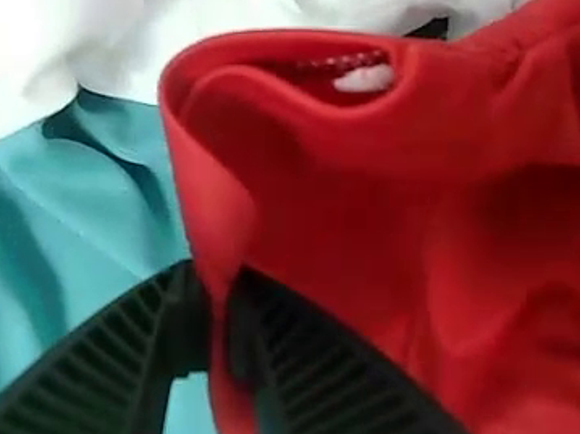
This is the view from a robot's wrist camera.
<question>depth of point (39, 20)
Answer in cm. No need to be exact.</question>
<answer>The camera is 14cm from point (39, 20).</answer>
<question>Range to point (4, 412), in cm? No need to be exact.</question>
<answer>About 9cm from the camera.</answer>
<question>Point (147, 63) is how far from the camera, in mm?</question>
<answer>I'd say 158mm.</answer>
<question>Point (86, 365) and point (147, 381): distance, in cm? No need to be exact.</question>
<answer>Around 1cm.</answer>
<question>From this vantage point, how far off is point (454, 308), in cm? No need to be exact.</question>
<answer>Roughly 16cm.</answer>
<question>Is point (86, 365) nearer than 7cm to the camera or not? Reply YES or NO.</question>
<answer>NO</answer>
